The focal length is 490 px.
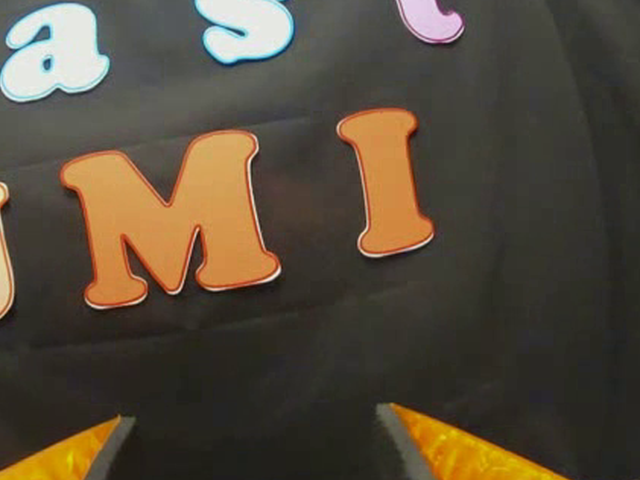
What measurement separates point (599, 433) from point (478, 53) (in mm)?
1286

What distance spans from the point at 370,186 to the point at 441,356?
0.463 m

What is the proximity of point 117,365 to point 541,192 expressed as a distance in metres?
1.028

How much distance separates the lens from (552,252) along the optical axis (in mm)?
1099

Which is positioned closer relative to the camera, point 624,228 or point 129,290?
point 129,290

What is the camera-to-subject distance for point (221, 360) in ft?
3.033

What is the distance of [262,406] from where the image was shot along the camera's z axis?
952mm

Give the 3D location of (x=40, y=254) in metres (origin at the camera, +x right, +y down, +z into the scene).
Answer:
(-0.522, 0.040, 0.816)

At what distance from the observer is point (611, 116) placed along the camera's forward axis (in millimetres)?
1054

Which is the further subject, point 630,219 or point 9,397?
point 630,219

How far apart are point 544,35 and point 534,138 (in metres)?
0.335

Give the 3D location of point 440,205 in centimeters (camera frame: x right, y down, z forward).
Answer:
(25.8, -8.0, 102.2)

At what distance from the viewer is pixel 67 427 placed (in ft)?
2.808

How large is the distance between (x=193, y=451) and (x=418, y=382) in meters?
0.516

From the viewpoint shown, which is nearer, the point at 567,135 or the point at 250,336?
the point at 250,336

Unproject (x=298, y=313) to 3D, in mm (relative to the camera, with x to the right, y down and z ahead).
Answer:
(-39, 167, 958)

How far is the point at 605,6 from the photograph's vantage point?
0.973 metres

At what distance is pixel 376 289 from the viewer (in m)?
0.997

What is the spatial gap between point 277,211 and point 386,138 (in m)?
0.285

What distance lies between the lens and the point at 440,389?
105.7cm

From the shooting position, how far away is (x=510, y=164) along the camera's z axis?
1.062m
